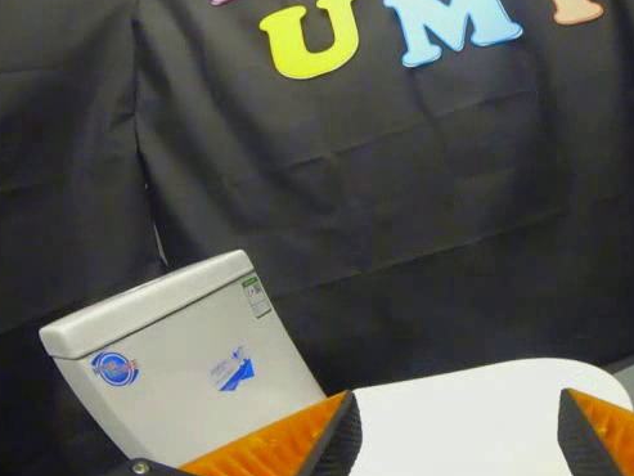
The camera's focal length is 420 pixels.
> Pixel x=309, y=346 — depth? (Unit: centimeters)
About 133.3 cm
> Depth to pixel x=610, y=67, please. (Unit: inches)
About 33.4 in
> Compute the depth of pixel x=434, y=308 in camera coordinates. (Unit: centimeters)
About 117.2 cm
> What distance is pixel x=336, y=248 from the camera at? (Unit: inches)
About 48.7 in
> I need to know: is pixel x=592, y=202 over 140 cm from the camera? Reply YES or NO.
NO
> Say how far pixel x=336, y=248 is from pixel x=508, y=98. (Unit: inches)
About 27.8 in
